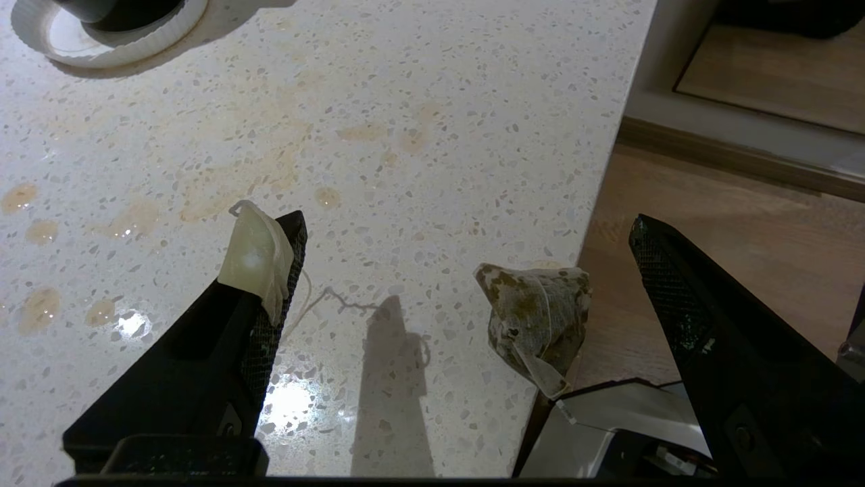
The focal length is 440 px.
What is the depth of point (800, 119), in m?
1.061
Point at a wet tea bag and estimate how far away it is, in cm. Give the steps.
Position in the image: (538, 298)
Edge pixels: (488, 329), (584, 334)
Apparent span = sqrt((584 - 488)^2 + (334 - 329)^2) = 96 px
Physical span: about 3.0 cm
Depth = focal length * physical span / apparent span = 440 * 3.0 / 96 = 13.8 cm
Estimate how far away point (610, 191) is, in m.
1.139
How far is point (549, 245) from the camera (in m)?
0.171
